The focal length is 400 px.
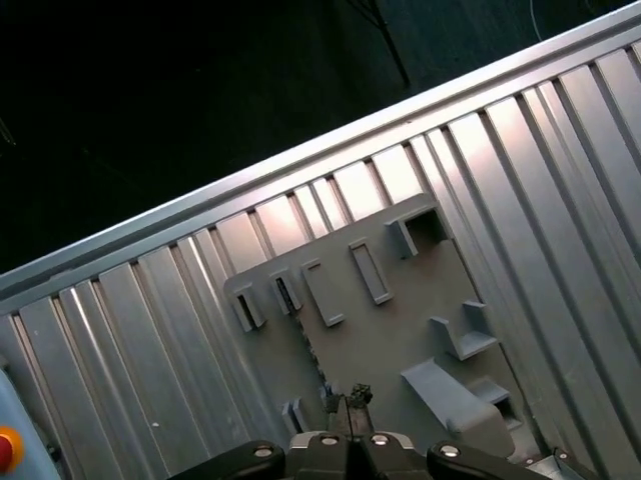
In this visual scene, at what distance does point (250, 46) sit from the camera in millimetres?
1237

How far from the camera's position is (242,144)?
1.21 metres

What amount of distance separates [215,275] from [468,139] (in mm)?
270

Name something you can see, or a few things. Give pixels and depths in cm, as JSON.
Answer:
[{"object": "grey tray", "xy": [392, 329], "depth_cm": 35.9}, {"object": "floor", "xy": [150, 101], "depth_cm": 122.2}]

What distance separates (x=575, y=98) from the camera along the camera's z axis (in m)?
0.38

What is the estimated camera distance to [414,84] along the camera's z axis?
122.6 cm

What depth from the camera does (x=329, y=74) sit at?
122.9cm

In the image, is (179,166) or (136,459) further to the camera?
(179,166)

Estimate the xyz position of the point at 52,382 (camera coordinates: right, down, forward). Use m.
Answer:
(-0.245, 0.126, 0.361)

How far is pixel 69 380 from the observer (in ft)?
1.18

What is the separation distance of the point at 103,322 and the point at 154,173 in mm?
942

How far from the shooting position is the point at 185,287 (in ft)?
1.21

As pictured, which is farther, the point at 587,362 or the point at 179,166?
the point at 179,166

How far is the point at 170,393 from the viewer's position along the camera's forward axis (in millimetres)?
361

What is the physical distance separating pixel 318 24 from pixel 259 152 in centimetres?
45.3

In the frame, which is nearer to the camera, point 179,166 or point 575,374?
point 575,374

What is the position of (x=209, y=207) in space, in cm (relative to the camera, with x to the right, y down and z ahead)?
(-10.3, -3.6, 37.5)

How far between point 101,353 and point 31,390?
0.07 m
